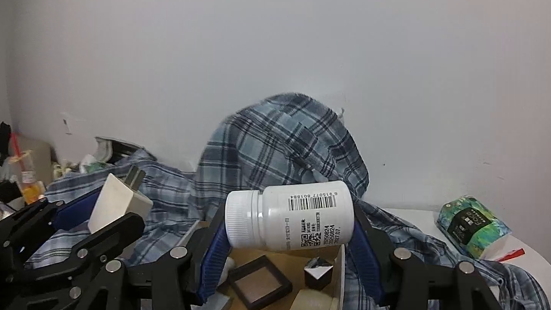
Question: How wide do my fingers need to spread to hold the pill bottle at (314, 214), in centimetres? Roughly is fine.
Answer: 3

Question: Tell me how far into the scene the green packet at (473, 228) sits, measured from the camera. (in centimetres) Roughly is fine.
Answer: 28

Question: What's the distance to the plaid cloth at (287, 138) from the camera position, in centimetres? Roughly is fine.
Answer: 29

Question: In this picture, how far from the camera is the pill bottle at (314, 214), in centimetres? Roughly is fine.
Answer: 10

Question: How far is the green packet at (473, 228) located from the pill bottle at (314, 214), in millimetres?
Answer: 368

